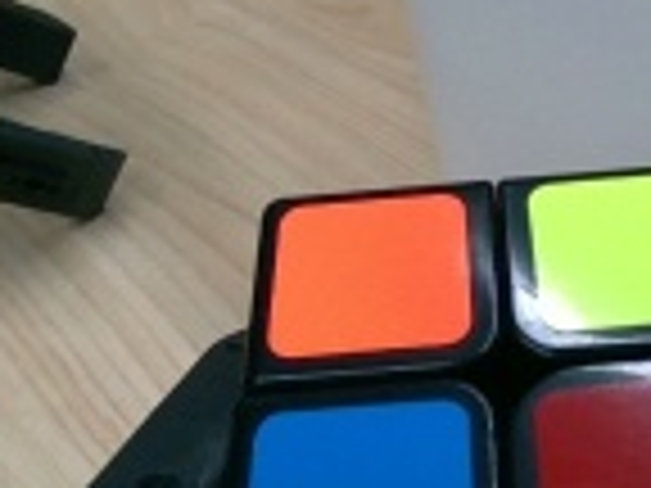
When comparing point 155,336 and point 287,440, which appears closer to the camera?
point 287,440

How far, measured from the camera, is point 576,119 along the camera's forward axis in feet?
0.619

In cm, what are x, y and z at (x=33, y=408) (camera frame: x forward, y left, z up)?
(28.4, 7.7, -4.6)

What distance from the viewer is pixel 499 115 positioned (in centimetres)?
21.0

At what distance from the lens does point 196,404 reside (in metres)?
0.090

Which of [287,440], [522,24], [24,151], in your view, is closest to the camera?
[287,440]

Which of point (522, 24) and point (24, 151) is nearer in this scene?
point (522, 24)

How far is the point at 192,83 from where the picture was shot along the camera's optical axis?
0.377 metres

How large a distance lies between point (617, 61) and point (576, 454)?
0.371ft

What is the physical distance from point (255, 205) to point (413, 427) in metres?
0.250

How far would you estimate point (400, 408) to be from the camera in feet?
0.256

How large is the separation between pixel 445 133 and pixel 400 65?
133mm

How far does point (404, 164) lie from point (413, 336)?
244 mm

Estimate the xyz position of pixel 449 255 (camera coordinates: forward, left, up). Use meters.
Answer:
(0.088, -0.011, -0.001)

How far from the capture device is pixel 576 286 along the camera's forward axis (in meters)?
0.083

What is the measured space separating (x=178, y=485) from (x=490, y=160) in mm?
160

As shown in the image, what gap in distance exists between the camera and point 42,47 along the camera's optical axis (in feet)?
1.246

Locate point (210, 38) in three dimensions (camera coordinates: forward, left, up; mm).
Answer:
(394, 40, 76)

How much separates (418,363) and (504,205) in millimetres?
19

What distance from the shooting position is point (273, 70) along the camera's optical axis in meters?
0.373

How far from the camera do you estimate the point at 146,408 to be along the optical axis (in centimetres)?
27.5

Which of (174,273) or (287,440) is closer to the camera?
(287,440)

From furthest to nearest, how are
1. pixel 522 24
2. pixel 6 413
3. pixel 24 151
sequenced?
1. pixel 24 151
2. pixel 6 413
3. pixel 522 24
